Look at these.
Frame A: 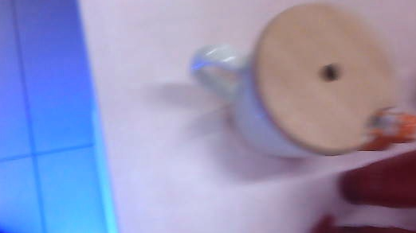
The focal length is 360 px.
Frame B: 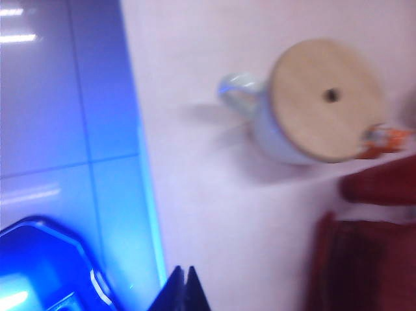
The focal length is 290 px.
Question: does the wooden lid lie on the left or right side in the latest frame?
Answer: Right

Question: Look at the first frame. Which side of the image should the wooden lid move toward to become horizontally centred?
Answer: Left

